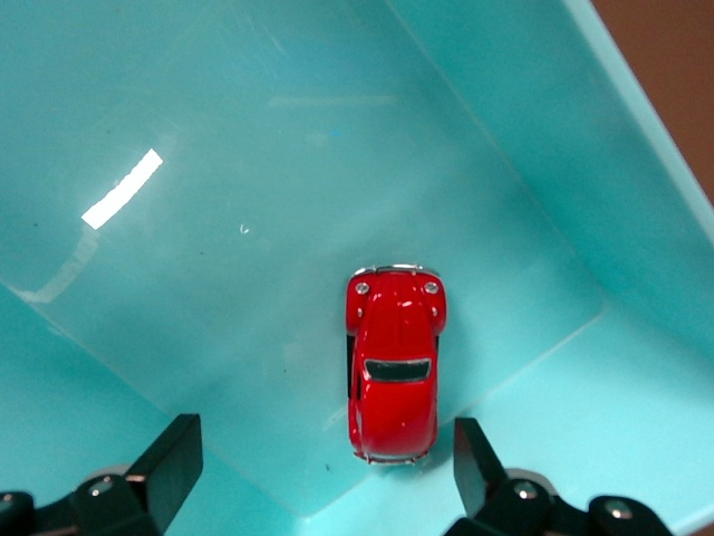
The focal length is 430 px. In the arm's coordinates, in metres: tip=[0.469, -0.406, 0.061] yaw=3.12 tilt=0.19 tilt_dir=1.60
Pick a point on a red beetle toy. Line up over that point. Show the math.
Red beetle toy: at (395, 315)
Spot straight below the gripper: (336, 348)
Gap right in the picture ≈ 0.027 m
Gap up in the picture ≈ 0.031 m
Picture right, in the arm's axes = (cos(yaw), sin(yaw)) = (cos(3.12), sin(3.12)) = (-1.000, 0.022)
Picture up, in the arm's axes = (-sin(yaw), cos(yaw)) = (-0.022, -1.000)
Move = gap right × picture right + gap up × picture up = 0.027 × (-1.000, 0.022) + 0.031 × (-0.022, -1.000) = (-0.028, -0.030) m
Target = tip + move = (0.469, -0.406) + (-0.028, -0.030) = (0.441, -0.436) m
Length of the move = √((-0.028)² + (-0.030)²) = 0.041 m
Lined up before the move (within 0.02 m)? 0.041 ≥ 0.02, so no
